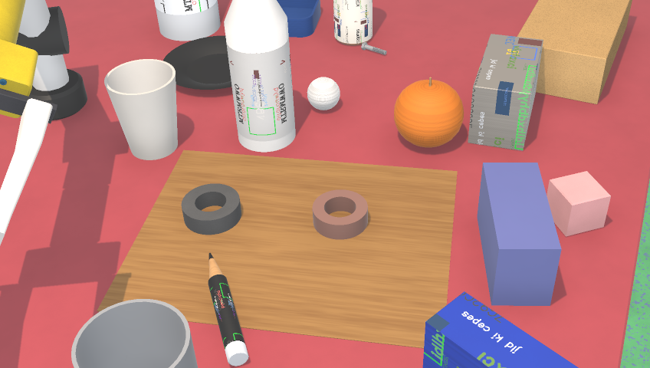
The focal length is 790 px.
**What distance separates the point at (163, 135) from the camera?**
88.3 centimetres

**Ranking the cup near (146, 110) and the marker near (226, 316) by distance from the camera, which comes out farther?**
The cup

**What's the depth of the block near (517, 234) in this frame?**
67.9 centimetres

